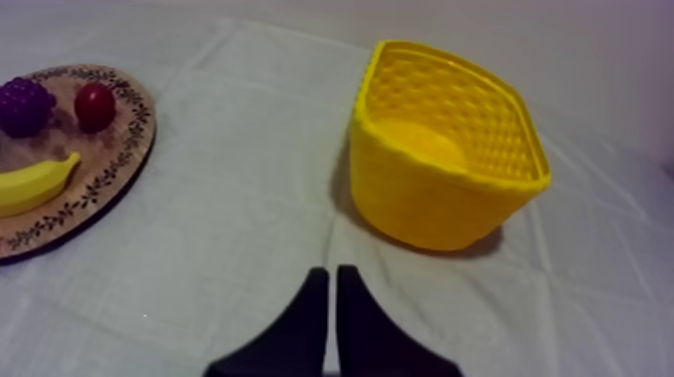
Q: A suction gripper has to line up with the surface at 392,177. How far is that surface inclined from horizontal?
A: approx. 81 degrees
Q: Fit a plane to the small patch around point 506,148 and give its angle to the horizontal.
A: approx. 75 degrees
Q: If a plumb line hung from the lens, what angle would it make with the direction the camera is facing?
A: approx. 46 degrees
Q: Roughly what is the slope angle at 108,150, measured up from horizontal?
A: approx. 13 degrees
